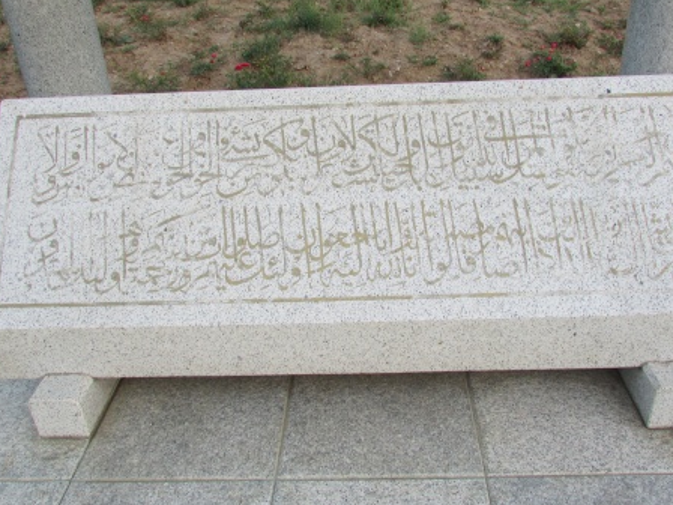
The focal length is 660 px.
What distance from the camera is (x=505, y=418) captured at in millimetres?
2809

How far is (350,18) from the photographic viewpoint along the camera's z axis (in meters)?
7.77

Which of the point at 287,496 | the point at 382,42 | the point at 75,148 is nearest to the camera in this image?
the point at 287,496

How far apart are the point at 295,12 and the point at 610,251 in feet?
19.7

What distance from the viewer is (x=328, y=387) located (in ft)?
10.1

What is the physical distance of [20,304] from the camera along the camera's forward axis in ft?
9.08

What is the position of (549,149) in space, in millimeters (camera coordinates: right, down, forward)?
(910, -441, 2818)

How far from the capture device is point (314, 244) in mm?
2749

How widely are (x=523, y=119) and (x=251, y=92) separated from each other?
121cm

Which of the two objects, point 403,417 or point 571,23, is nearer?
point 403,417

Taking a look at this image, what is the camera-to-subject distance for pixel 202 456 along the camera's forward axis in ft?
8.92

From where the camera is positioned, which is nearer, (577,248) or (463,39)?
(577,248)

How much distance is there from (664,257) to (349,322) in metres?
1.30

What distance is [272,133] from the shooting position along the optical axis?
2928 millimetres

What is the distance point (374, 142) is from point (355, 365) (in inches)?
37.9

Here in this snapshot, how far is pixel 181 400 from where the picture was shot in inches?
120

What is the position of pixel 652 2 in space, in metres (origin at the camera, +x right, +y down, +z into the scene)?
(1.93, -1.53, 4.01)

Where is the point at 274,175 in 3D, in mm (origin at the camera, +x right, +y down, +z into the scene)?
(-267, -332, 2860)

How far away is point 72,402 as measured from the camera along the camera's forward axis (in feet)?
9.03

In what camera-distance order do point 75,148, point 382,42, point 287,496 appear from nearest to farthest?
1. point 287,496
2. point 75,148
3. point 382,42

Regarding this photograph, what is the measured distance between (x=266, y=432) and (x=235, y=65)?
17.2 feet

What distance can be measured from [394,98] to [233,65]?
4706 millimetres

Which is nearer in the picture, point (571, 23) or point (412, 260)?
point (412, 260)
